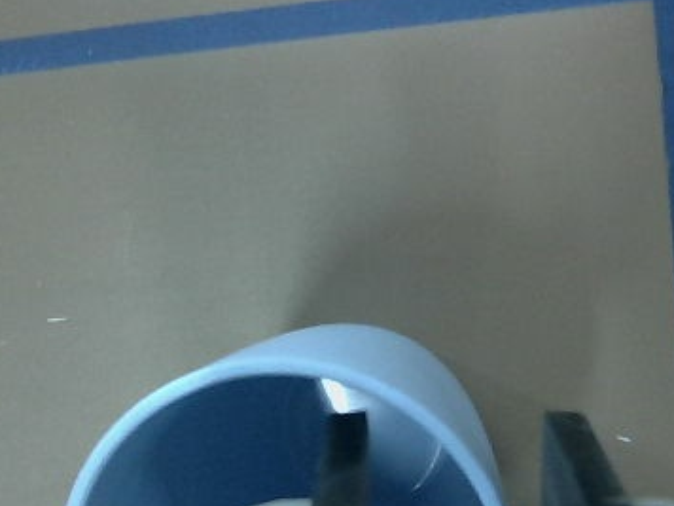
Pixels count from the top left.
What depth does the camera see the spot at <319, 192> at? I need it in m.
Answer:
Around 0.246 metres.
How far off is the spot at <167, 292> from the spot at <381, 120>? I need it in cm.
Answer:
Close to 7.8 centimetres.
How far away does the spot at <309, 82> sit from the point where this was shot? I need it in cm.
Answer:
It's about 24.4 centimetres away.
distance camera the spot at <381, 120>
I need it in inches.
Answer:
9.5 inches, roughly.
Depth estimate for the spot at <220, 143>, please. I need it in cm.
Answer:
Depth: 25.0 centimetres.
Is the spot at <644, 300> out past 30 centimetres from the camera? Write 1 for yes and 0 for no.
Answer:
0
